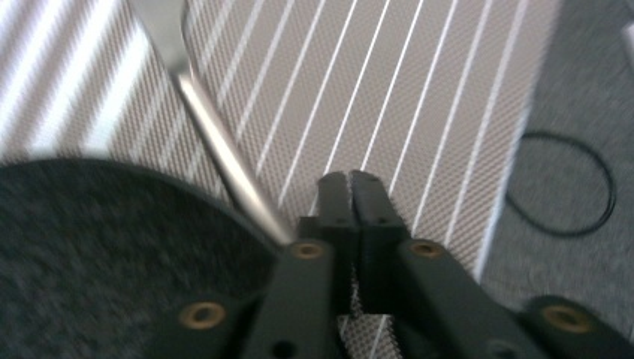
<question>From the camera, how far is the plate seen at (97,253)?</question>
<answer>0.114 meters</answer>
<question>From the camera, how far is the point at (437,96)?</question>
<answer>0.127 meters</answer>
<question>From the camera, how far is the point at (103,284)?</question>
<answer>0.114 meters</answer>
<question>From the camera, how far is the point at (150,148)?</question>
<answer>0.132 meters</answer>
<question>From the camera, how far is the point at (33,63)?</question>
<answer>0.140 meters</answer>
